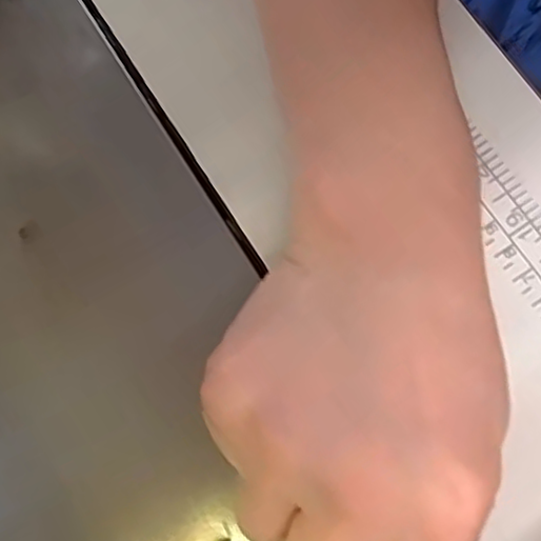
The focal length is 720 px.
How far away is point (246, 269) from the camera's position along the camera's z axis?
0.443m

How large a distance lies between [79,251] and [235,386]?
23.3 centimetres

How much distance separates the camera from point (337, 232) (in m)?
0.197

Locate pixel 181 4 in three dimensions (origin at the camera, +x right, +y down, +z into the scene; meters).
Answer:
(-0.035, -0.106, 0.291)

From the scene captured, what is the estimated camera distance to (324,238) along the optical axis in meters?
0.199

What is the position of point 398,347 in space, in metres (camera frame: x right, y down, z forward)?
(0.031, 0.019, 0.174)

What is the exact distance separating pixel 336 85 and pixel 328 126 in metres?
0.013

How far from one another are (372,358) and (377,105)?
3.13 inches

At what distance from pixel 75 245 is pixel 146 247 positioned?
0.040 meters

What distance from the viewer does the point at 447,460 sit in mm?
160

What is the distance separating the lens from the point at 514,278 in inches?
9.17

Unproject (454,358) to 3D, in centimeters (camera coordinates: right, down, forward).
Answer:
(4.7, 2.2, 17.8)

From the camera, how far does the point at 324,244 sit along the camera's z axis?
7.75 inches

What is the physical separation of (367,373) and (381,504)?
0.097 ft

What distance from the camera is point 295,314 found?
0.185 metres

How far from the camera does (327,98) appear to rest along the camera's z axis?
0.726ft

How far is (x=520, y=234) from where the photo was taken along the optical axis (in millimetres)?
236

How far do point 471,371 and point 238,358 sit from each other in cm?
5.9
